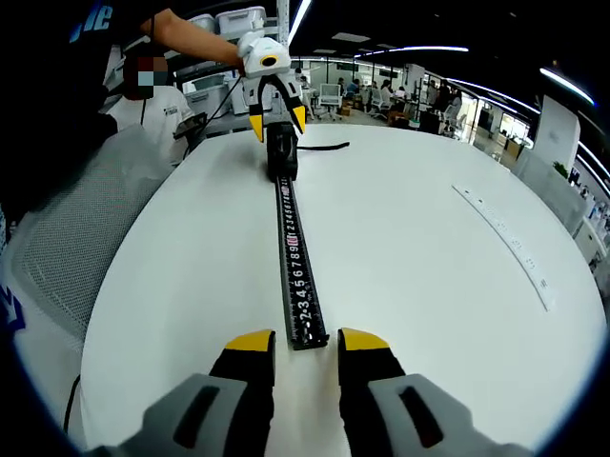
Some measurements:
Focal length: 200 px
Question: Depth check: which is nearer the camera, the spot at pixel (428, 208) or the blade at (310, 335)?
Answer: the blade at (310, 335)

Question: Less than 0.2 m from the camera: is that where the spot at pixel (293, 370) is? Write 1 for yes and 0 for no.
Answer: 1

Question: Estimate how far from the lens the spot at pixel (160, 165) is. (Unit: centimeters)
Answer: approximately 35.6 cm

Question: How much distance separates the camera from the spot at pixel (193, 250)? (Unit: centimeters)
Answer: approximately 19.8 cm

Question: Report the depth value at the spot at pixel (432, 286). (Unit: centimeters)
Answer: approximately 16.2 cm

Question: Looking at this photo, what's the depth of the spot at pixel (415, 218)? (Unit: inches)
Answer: approximately 9.3 in

